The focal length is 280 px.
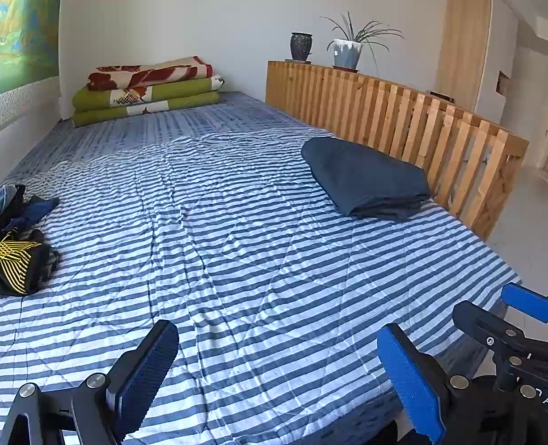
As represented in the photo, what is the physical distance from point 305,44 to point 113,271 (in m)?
1.442

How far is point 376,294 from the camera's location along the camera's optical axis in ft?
1.197

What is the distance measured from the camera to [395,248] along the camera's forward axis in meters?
0.461

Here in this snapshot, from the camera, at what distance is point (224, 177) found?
0.630 m

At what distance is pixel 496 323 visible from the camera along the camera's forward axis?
0.099 m

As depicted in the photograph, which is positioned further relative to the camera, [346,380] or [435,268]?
[435,268]

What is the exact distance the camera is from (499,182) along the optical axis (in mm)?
523

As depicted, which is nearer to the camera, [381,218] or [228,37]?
[381,218]

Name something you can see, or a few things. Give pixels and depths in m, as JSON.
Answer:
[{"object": "bed", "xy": [259, 254], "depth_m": 0.422}, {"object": "potted plant", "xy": [348, 48], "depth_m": 0.972}, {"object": "folded dark blue blanket", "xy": [366, 180], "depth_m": 0.525}, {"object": "wooden slatted rail", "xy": [402, 120], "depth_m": 0.714}, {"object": "dark vase", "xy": [300, 46], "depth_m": 1.271}]

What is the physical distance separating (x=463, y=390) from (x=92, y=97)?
1.636 metres

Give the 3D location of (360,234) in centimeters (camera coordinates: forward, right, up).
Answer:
(48.8, 16.0, -2.0)

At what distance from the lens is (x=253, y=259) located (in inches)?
16.20

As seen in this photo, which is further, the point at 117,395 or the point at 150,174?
the point at 150,174

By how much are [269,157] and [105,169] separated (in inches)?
18.63

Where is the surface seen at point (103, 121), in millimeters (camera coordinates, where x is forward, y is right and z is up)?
(1210, -924, 567)

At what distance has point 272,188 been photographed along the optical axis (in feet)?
1.976

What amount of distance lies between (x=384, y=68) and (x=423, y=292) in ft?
8.909

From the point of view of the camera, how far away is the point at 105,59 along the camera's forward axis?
131.8 cm
